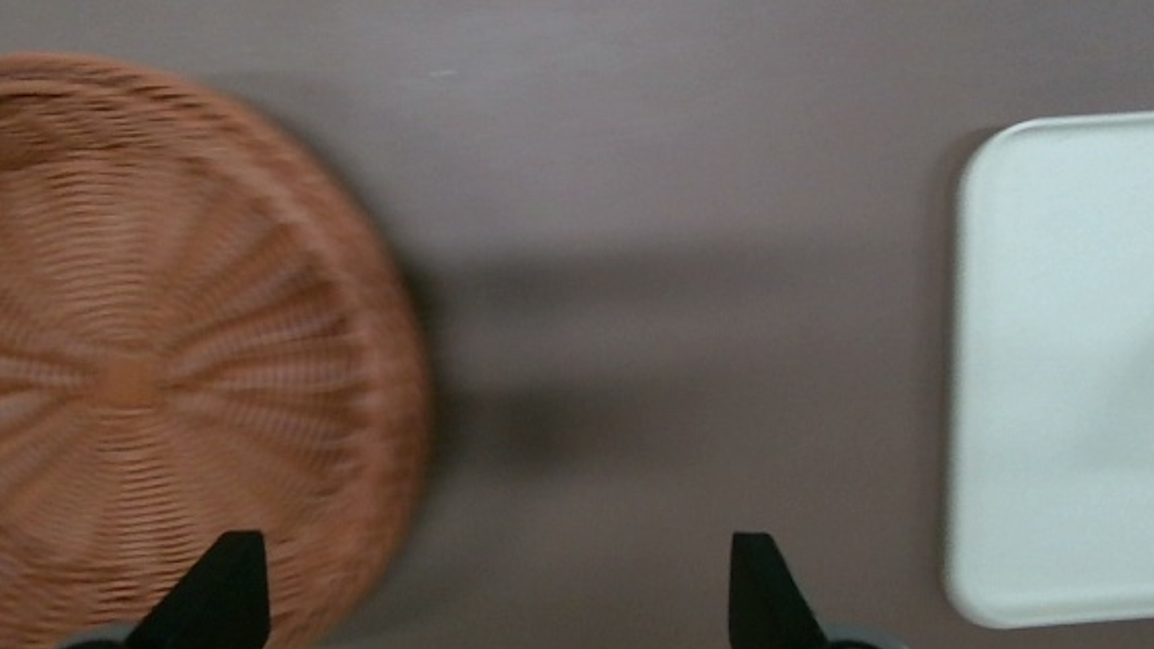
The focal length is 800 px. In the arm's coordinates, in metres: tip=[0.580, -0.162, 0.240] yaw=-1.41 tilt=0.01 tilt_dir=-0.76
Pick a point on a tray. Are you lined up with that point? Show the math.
Tray: pixel (1091, 383)
Where the gripper would land: (531, 320)
Gap right in the image ≈ 0.287 m
Gap up in the image ≈ -0.036 m
Image right, in the arm's axes = (cos(yaw), sin(yaw)) = (cos(-1.41), sin(-1.41)) = (0.160, -0.987)
Image up, in the arm's axes = (-sin(yaw), cos(yaw)) = (0.987, 0.160)
Move = gap right × image right + gap up × image up = 0.287 × (0.160, -0.987) + (-0.036) × (0.987, 0.160) = (0.010, -0.289) m
New position = tip + move = (0.580, -0.162) + (0.010, -0.289) = (0.590, -0.451) m
Length of the move = √(0.010² + (-0.289)²) = 0.289 m
Lined up (within 0.02 m)? 0.289 ≥ 0.02, so no
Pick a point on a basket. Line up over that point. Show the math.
Basket: pixel (105, 383)
Where the gripper would land: (531, 320)
Gap right in the image ≈ -0.208 m
Gap up in the image ≈ -0.025 m
Image right, in the arm's axes = (cos(yaw), sin(yaw)) = (cos(-1.41), sin(-1.41)) = (0.160, -0.987)
Image up, in the arm's axes = (-sin(yaw), cos(yaw)) = (0.987, 0.160)
Move = gap right × image right + gap up × image up = -0.208 × (0.160, -0.987) + (-0.025) × (0.987, 0.160) = (-0.058, 0.201) m
New position = tip + move = (0.580, -0.162) + (-0.058, 0.201) = (0.522, 0.039) m
Length of the move = √((-0.058)² + 0.201²) = 0.209 m
Lined up already (within 0.02 m)? 0.209 ≥ 0.02, so no
